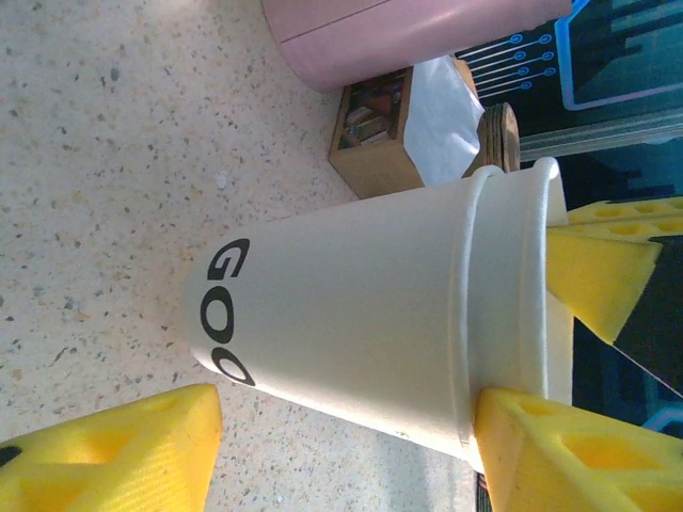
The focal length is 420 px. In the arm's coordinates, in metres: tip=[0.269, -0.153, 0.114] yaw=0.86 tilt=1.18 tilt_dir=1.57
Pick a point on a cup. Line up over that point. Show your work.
Cup: at (363, 309)
Where the gripper would land: (84, 377)
Offset right in the picture ≈ 0.007 m
Offset up in the picture ≈ 0.022 m
Picture right, in the arm's axes = (cos(yaw), sin(yaw)) = (cos(0.86), sin(0.86)) = (0.652, 0.758)
Picture up, in the arm's axes = (-sin(yaw), cos(yaw)) = (-0.758, 0.652)
Move = offset right × picture right + offset up × picture up = 0.007 × (0.652, 0.758) + 0.022 × (-0.758, 0.652) = (-0.012, 0.020) m
Target = tip + move = (0.269, -0.153) + (-0.012, 0.020) = (0.257, -0.133) m
Distance to move = √((-0.012)² + 0.020²) = 0.023 m
Lined up already (within 0.02 m)? 0.023 ≥ 0.02, so no
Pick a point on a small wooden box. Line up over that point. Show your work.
Small wooden box: at (374, 133)
Where the gripper would land: (84, 377)
Offset right in the picture ≈ 0.154 m
Offset up in the picture ≈ 0.148 m
Picture right, in the arm's axes = (cos(yaw), sin(yaw)) = (cos(0.86), sin(0.86)) = (0.652, 0.758)
Picture up, in the arm's axes = (-sin(yaw), cos(yaw)) = (-0.758, 0.652)
Move = offset right × picture right + offset up × picture up = 0.154 × (0.652, 0.758) + 0.148 × (-0.758, 0.652) = (-0.012, 0.213) m
Target = tip + move = (0.269, -0.153) + (-0.012, 0.213) = (0.257, 0.060) m
Distance to move = √((-0.012)² + 0.213²) = 0.213 m
Lined up already (within 0.02 m)? 0.213 ≥ 0.02, so no
